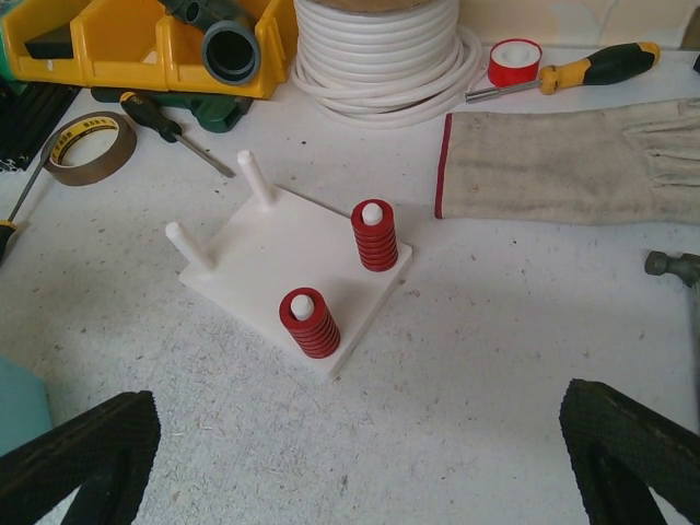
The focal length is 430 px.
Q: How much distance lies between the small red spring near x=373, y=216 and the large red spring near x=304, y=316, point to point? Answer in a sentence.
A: The straight-line distance between the small red spring near x=373, y=216 and the large red spring near x=304, y=316 is 8.2 centimeters.
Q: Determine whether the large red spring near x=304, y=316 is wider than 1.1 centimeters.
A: yep
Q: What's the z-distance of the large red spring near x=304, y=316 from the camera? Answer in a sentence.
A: The distance from the camera to the large red spring near x=304, y=316 is 25.7 centimeters.
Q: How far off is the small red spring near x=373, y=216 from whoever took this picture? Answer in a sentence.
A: Relative to the camera, the small red spring near x=373, y=216 sits at a depth of 28.6 centimeters.
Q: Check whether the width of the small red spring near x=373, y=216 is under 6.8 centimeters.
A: yep
